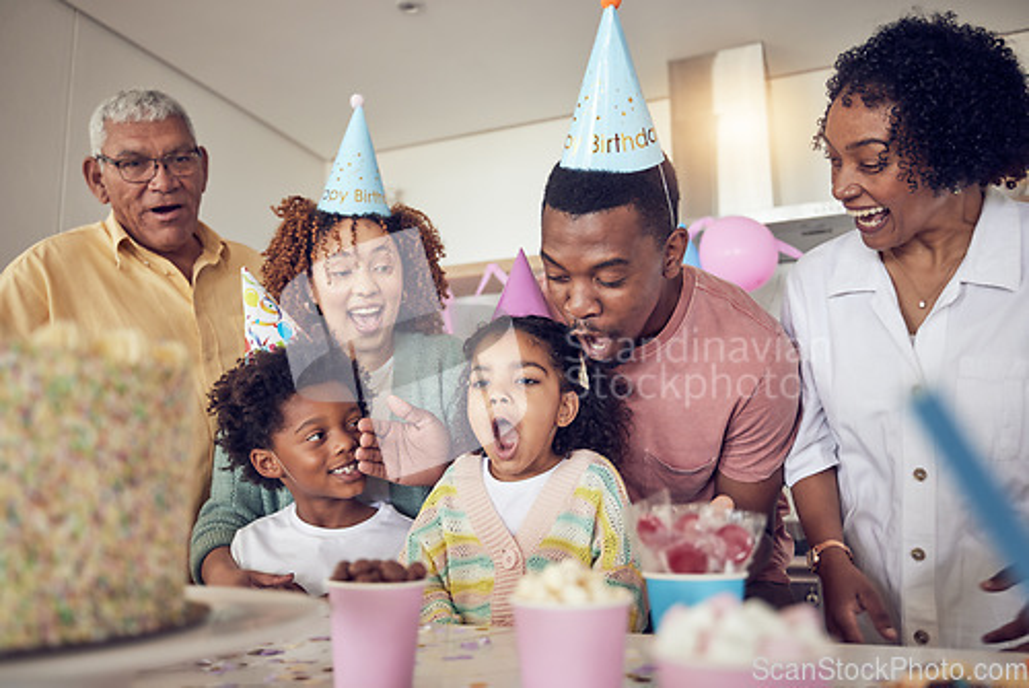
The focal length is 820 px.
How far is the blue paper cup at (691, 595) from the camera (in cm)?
65.4
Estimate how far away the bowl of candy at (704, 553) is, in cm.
67.2
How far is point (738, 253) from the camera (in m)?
1.995
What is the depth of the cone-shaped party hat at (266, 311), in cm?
137.1
